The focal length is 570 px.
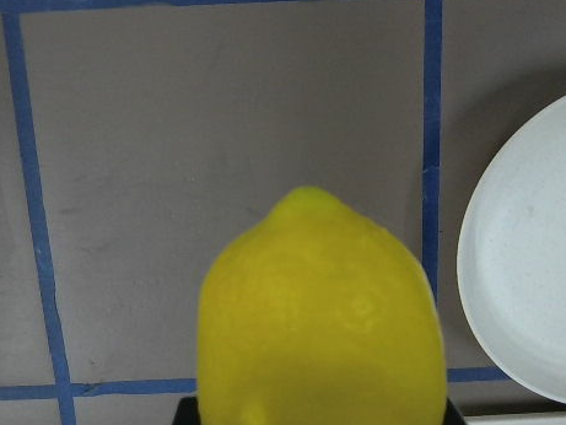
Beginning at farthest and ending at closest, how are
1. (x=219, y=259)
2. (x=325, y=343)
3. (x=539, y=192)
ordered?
(x=539, y=192) > (x=219, y=259) > (x=325, y=343)

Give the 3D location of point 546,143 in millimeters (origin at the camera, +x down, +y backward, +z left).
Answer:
(-40, -332, -152)

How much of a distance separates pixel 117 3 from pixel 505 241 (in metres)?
0.26

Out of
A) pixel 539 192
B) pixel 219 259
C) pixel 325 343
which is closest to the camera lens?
pixel 325 343

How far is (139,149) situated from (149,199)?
30mm

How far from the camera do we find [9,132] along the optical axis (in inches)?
12.98

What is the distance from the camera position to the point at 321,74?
0.33 m

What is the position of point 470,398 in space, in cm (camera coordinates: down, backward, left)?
(12.3, -37.7, -12.4)

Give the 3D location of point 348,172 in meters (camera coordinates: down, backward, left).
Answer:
(-0.024, -0.340, -0.039)

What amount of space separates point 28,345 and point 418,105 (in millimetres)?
283

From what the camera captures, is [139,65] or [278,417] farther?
[139,65]

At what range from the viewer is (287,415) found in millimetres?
128

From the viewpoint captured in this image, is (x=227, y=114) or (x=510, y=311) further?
(x=510, y=311)

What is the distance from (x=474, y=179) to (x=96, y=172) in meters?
0.22

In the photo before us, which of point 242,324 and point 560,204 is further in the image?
point 560,204

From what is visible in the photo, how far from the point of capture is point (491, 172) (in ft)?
1.06

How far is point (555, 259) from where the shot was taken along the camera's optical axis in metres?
0.35

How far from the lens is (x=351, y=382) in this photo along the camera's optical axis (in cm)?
12.6

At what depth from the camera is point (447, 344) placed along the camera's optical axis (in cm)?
36.8

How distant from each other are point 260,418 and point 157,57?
24.5 centimetres

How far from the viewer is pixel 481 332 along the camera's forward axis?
1.117 feet

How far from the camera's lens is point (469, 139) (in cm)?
33.7

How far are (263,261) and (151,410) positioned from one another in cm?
28.1
